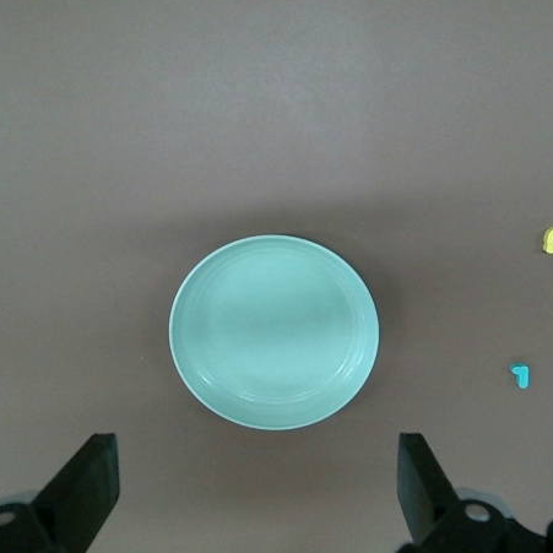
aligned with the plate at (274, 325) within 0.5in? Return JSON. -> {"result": false}
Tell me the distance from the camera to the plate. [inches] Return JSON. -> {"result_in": 18.4}
